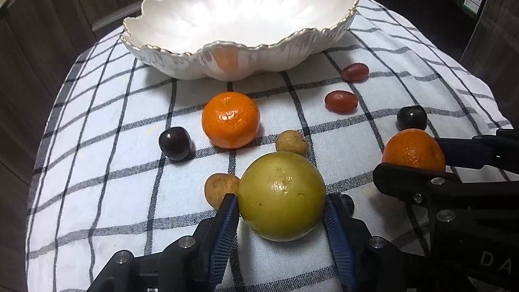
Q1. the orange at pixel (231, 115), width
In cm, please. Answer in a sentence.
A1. The physical width of the orange at pixel (231, 115) comes out to 4.2 centimeters.

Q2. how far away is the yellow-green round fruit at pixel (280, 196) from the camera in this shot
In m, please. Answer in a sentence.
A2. Relative to the camera, the yellow-green round fruit at pixel (280, 196) sits at a depth of 0.101 meters.

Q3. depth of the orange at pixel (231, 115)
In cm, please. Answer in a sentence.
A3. The orange at pixel (231, 115) appears at a camera distance of 15.5 centimeters.

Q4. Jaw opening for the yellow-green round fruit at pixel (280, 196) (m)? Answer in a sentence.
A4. The yellow-green round fruit at pixel (280, 196) has a width of 0.044 meters.

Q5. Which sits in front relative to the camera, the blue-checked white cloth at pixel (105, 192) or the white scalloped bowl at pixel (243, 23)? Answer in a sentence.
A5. Checking the blue-checked white cloth at pixel (105, 192) against the white scalloped bowl at pixel (243, 23), the one with less depth is the blue-checked white cloth.

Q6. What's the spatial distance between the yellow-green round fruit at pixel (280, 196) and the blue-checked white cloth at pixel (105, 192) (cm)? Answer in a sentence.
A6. Measured point to point, the yellow-green round fruit at pixel (280, 196) and the blue-checked white cloth at pixel (105, 192) are 16.0 centimeters apart.

